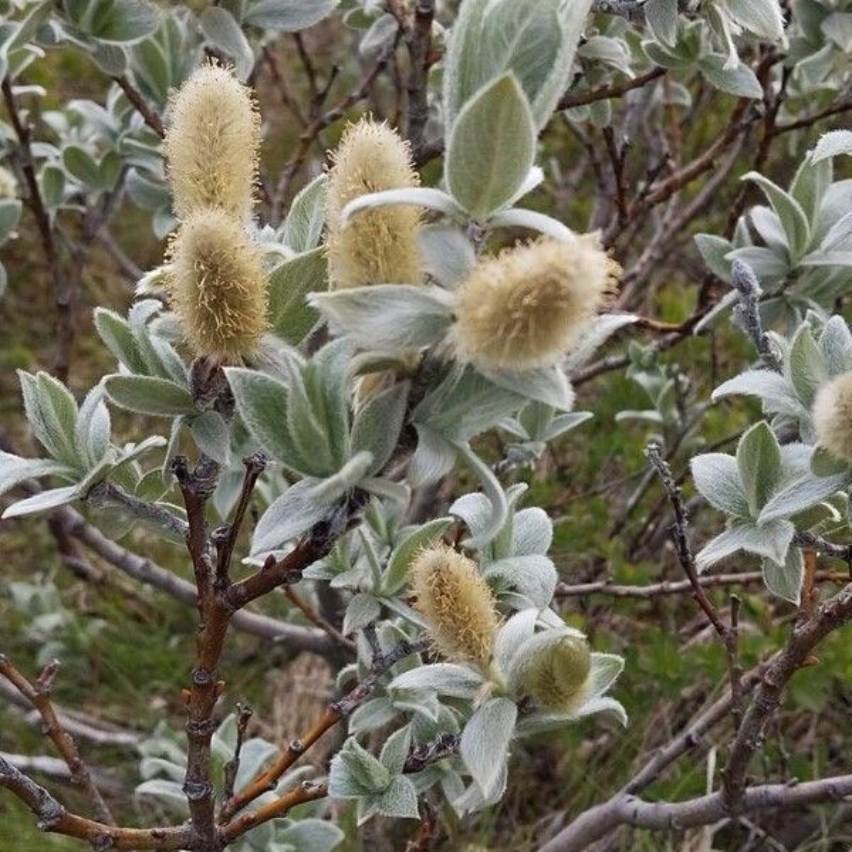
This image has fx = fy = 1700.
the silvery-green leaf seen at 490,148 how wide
Approximately 0.019 m

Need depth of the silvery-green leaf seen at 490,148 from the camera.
Approximately 0.367 m

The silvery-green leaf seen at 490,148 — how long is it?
Approximately 0.032 m

